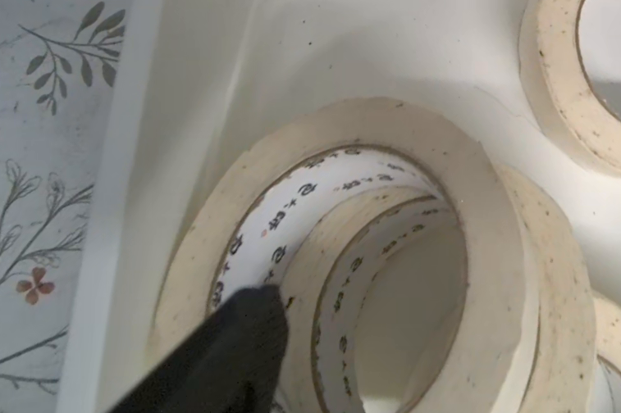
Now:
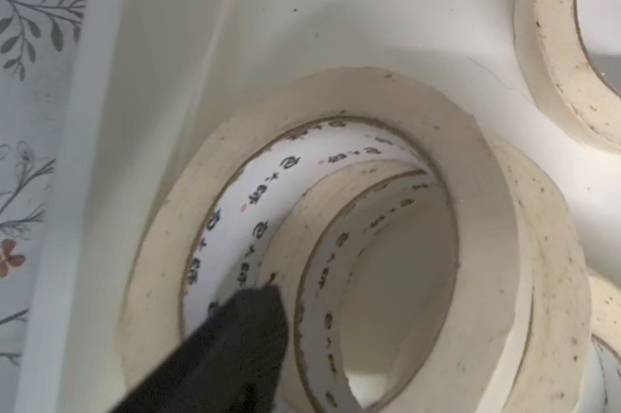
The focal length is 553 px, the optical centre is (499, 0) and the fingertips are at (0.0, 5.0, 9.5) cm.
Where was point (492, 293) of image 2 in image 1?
[500, 311]
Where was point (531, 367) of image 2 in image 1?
[539, 385]
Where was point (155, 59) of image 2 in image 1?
[183, 91]
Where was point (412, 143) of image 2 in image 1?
[422, 169]
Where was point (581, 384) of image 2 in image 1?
[587, 403]
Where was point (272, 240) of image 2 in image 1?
[290, 265]
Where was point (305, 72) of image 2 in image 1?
[321, 102]
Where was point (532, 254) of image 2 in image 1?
[538, 275]
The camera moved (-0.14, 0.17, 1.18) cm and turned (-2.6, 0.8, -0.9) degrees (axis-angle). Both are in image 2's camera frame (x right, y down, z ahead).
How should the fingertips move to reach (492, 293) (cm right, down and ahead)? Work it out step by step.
In image 1: (500, 311)
Lens distortion: small, but non-square pixels can throw off triangulation
Depth by eye ≈ 14.6 cm
Right of the camera ≈ -0.2 cm
Down from the camera ≈ 7.3 cm
From the fingertips = (right, down, depth) - fingertips = (-0.2, 7.3, 14.6) - (0.0, 5.0, 9.5) = (-0.2, 2.3, 5.1) cm
Is that point where the fingertips would close? no
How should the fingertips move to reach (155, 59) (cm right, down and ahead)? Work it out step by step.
In image 1: (183, 91)
Lens distortion: small
With the camera's turn undone = (183, 91) rotated by (2.6, -0.8, 0.9) degrees = (173, 61)
Disparity in x = 173 - 155 = 18 px
Pixels from centre = 173 - 499 = -326 px
Depth = (focal length × move right - pixels from centre × move ahead) / disparity = (553 × (-0.14) - (-326) × 1.18) / 18 = (-77.42 - (-384.68)) / 18 = 307.26 / 18 = 17.1 cm
Right of the camera = (x - centre x) × depth / focal length = (155 - 499) × 17.1 / 553 = -10.6 cm
Down from the camera = (y - centre y) × depth / focal length = (59 - 0) × 17.1 / 553 = 1.8 cm
From the fingertips = (right, down, depth) - fingertips = (-10.6, 1.8, 17.1) - (0.0, 5.0, 9.5) = (-10.6, -3.2, 7.6) cm
Is that point where the fingertips would close? no
